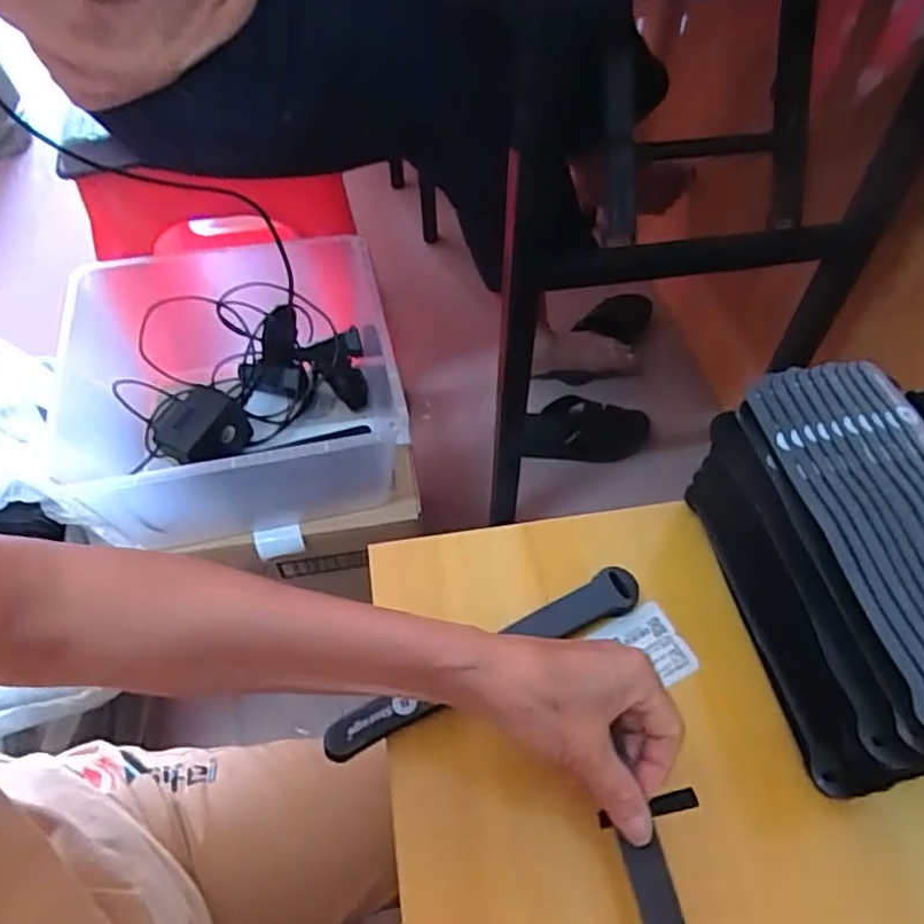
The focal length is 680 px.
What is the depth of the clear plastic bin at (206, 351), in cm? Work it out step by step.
Edges: (47, 422), (409, 422)
Physical span ≈ 37.6 cm
Span in the image = 409 − 47 = 362 px
Depth = focal length × physical span / span in the image = 680 × 37.6 / 362 = 70.6 cm
